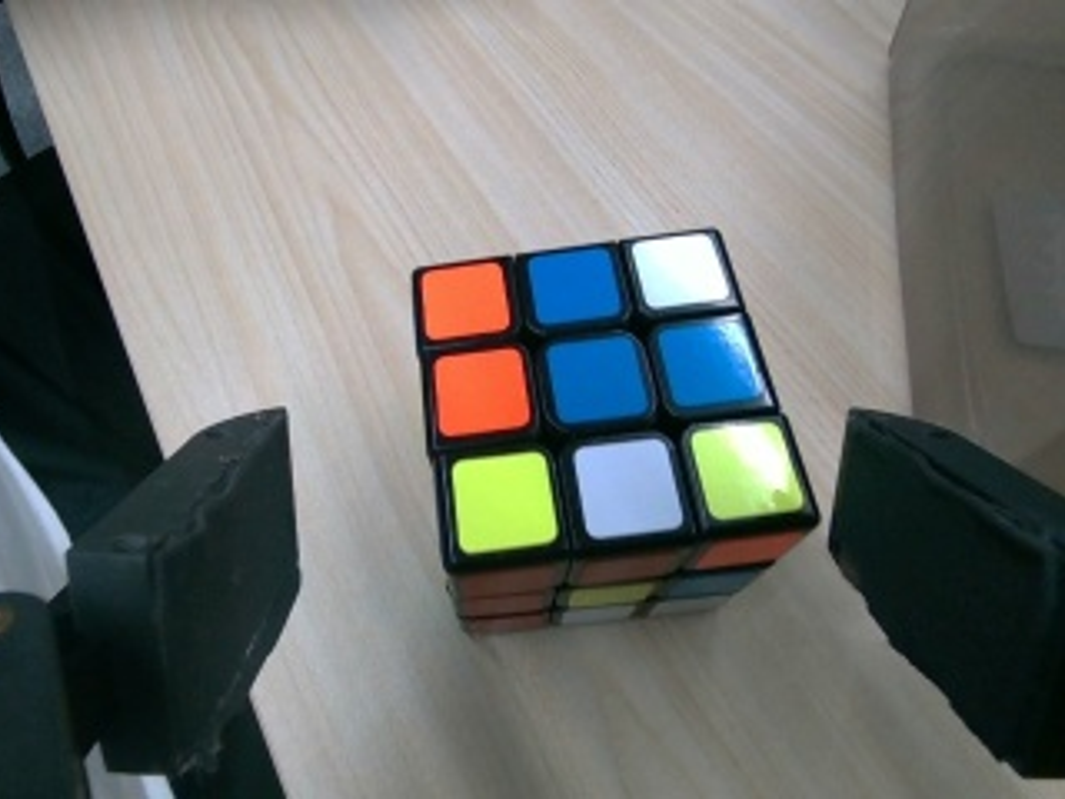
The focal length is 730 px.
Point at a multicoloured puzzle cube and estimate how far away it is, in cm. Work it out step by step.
Location: (624, 494)
Endpoints: (431, 455), (777, 409)
Size in pixels = √((777 - 431)² + (455 - 409)²) = 349 px
True size ≈ 5.5 cm
Depth = focal length × true size / size in pixels = 730 × 5.5 / 349 = 11.5 cm
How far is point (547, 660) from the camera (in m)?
0.152
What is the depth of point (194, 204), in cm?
21.3
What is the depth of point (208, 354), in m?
0.189
